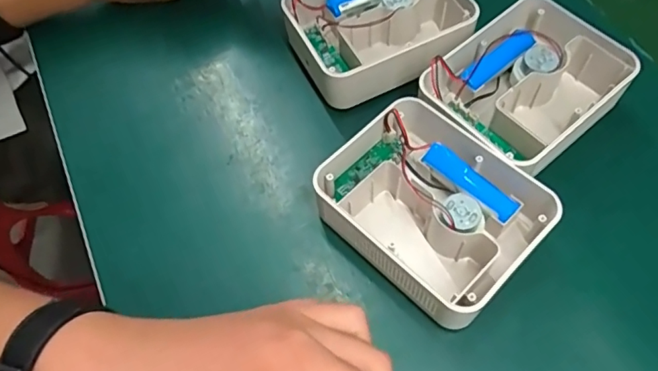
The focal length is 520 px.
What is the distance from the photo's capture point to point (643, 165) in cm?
36.6

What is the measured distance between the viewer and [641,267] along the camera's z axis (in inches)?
13.39

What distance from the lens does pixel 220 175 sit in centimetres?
37.7

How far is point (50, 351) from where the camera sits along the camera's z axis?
0.24 meters

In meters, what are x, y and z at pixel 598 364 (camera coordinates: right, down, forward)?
(0.159, 0.105, 0.307)

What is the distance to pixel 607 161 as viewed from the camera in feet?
1.20

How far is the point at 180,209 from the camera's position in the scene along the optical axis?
14.44 inches

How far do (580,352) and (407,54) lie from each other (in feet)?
0.73

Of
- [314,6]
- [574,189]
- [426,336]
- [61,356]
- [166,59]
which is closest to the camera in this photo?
[61,356]

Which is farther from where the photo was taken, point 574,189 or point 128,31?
point 128,31

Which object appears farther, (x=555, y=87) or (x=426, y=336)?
(x=555, y=87)

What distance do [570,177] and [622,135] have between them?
0.05 metres

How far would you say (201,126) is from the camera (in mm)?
396

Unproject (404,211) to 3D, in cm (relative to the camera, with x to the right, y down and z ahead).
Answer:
(5.1, 1.8, 35.1)

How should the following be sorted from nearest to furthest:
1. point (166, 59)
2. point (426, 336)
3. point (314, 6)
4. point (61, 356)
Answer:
point (61, 356), point (426, 336), point (314, 6), point (166, 59)

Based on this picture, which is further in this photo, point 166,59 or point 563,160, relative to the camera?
point 166,59

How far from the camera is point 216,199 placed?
368 millimetres

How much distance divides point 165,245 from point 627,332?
0.984ft

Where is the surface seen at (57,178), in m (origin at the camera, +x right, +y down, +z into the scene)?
(-0.333, -0.009, 0.641)

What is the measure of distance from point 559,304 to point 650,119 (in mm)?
158

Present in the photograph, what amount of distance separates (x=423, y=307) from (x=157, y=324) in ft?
0.49

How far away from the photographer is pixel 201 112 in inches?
15.82

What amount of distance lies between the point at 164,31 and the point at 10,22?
0.12m
